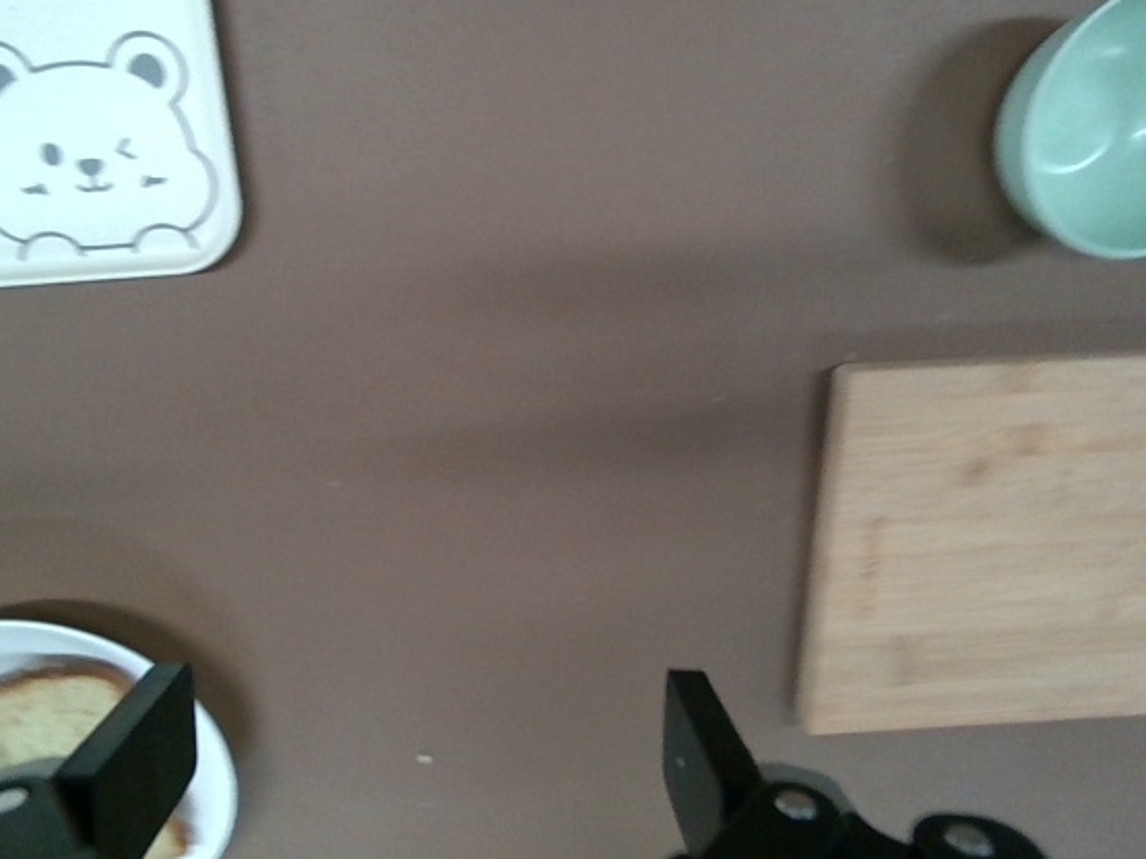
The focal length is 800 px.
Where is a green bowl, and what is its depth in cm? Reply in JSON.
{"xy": [1078, 133], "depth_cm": 39.5}
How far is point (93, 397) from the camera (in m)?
0.428
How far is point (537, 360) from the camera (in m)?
0.432
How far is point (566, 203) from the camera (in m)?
0.408
